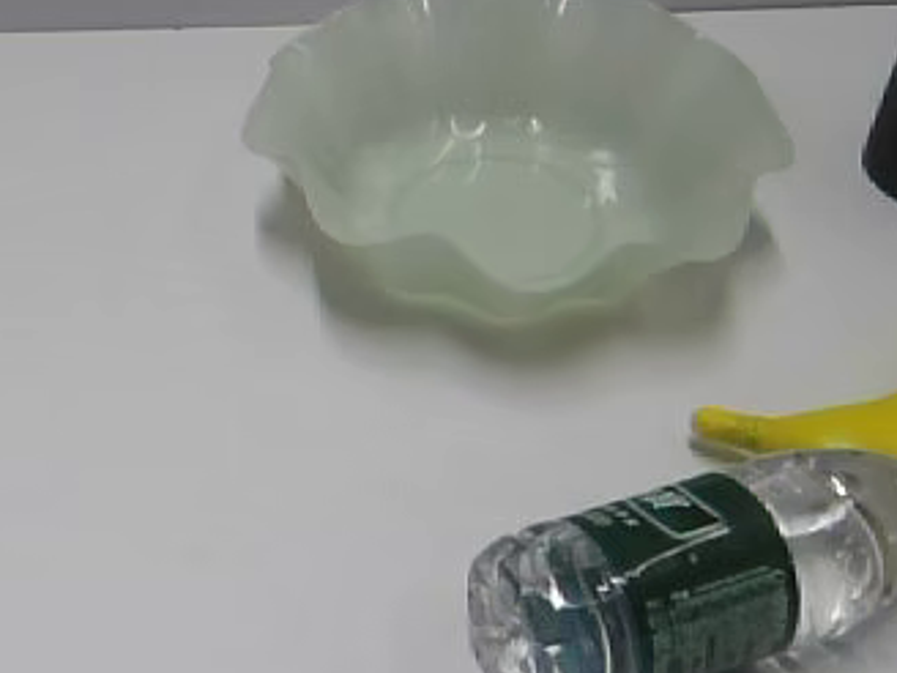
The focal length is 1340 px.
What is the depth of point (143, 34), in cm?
69.3
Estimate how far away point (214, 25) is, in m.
0.69
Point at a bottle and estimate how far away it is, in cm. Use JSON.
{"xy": [622, 603], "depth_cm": 36.1}
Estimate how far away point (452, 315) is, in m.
0.54
